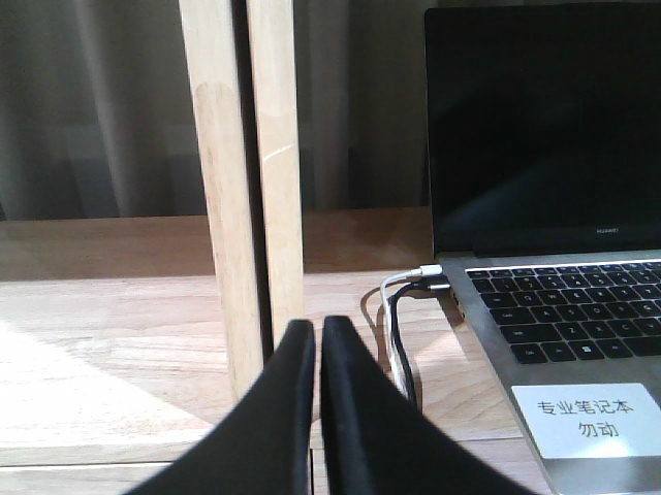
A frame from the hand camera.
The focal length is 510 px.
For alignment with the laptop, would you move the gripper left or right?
right
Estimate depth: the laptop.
0.444 m
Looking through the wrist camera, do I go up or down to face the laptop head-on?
up
